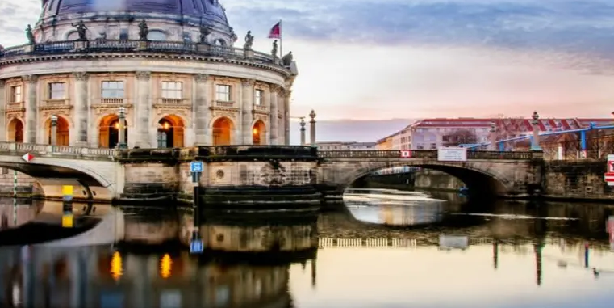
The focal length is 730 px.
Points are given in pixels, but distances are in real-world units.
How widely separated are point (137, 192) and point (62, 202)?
9375 mm

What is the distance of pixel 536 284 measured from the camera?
20.3m

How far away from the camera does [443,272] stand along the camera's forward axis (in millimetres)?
22008

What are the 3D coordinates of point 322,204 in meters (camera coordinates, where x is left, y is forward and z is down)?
(-1.06, 51.38, 3.57)

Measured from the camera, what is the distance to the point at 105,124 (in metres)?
57.5

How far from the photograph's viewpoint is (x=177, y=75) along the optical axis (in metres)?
57.4

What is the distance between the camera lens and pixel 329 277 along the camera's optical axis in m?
21.0

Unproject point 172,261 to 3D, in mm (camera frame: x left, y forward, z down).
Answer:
(4346, 23362, 3456)

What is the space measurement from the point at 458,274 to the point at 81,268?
1124 cm

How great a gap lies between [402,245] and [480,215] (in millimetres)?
16098

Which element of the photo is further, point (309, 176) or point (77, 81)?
point (77, 81)

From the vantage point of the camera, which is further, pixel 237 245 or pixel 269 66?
pixel 269 66

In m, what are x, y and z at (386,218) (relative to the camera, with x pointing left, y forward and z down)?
(-4.52, 41.60, 3.66)

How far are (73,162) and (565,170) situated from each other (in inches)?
1444

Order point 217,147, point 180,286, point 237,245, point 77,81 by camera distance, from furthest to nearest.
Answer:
point 77,81, point 217,147, point 237,245, point 180,286

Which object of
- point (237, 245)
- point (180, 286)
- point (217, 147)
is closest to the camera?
point (180, 286)

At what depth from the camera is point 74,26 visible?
63470 millimetres

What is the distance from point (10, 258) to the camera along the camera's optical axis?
2388 centimetres

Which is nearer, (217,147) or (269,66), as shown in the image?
(217,147)

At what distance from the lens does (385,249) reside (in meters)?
27.4

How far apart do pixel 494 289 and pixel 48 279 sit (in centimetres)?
1208

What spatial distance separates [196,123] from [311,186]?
15.8 m

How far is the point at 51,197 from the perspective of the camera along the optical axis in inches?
2200
